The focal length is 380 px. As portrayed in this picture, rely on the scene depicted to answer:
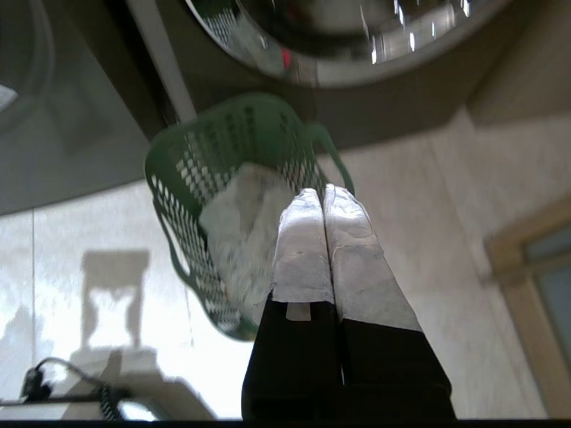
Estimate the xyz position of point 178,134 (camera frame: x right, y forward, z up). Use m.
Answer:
(-0.180, 0.658, 0.135)

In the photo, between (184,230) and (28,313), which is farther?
(28,313)

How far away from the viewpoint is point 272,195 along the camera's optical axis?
77.4 centimetres

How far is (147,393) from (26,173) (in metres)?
0.504

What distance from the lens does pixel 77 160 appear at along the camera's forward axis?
78.4 centimetres

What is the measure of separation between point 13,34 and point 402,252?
81.3 centimetres

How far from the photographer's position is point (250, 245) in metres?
0.735

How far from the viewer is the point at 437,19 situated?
580mm

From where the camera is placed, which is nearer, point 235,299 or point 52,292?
point 235,299

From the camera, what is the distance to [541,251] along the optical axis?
743 millimetres

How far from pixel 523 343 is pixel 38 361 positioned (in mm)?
1028

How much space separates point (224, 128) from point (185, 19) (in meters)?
0.219

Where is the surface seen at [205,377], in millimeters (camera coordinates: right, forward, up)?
(-164, 795, -335)

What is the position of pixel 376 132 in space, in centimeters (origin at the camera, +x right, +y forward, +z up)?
(21.1, 90.4, 19.2)

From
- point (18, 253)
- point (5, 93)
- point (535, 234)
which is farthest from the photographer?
point (18, 253)

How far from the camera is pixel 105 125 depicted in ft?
2.348

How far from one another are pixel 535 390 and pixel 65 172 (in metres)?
1.090

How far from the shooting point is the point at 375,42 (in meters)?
0.604

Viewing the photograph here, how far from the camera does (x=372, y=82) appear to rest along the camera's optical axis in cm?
71.7

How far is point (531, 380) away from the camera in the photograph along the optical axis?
820 mm

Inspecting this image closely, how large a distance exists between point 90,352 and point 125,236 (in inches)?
10.04

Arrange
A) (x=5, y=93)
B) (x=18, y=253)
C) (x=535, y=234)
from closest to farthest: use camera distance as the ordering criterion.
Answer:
(x=5, y=93) → (x=535, y=234) → (x=18, y=253)

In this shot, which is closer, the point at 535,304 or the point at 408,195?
the point at 535,304
